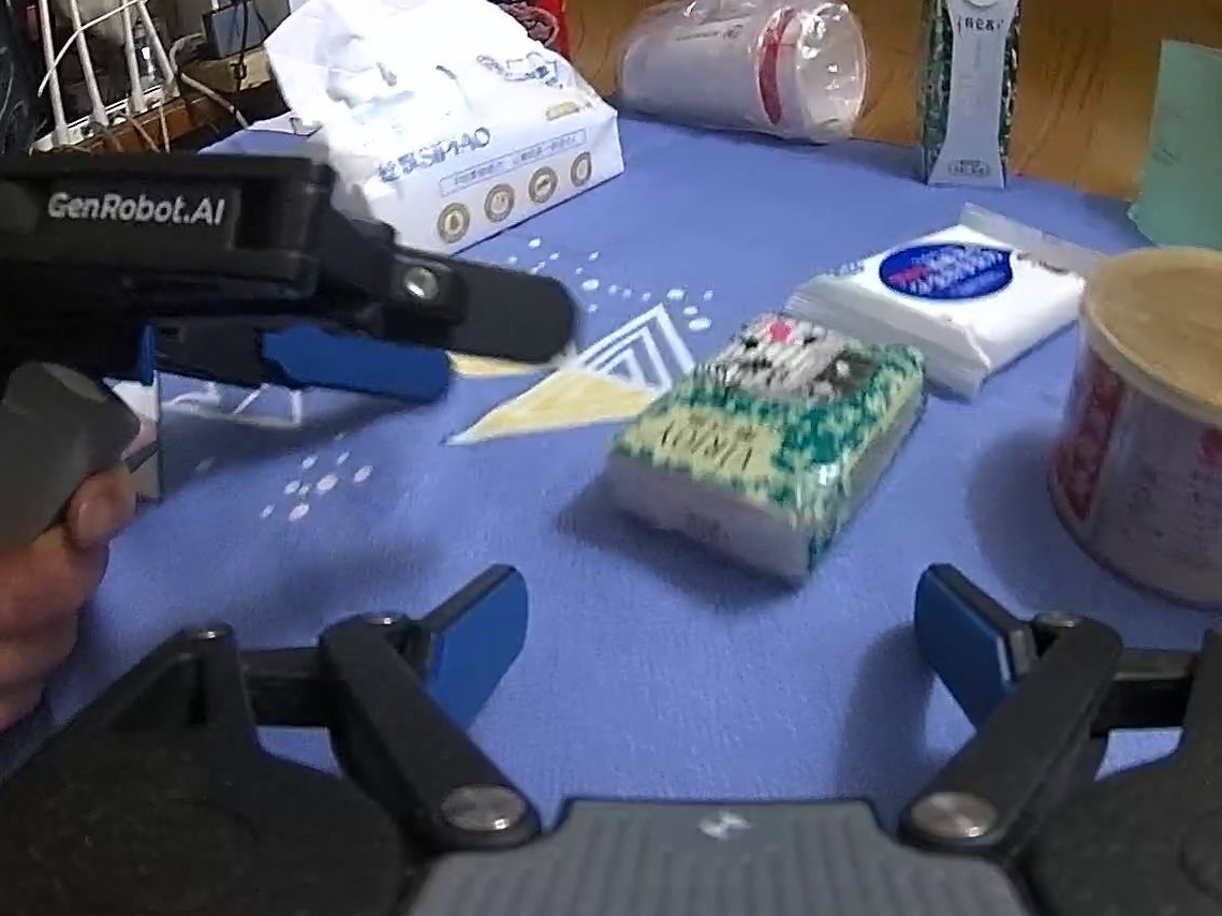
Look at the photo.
A rope from the camera is just long enough to reach the green-patterned tissue pack at [766, 438]. Would it reach the blue label at [948, 270] too?
=> no
If a lamp at the camera lit two equally pale objects, which would get less light, the green-patterned tissue pack at [766, 438] or the blue label at [948, 270]?
=> the blue label
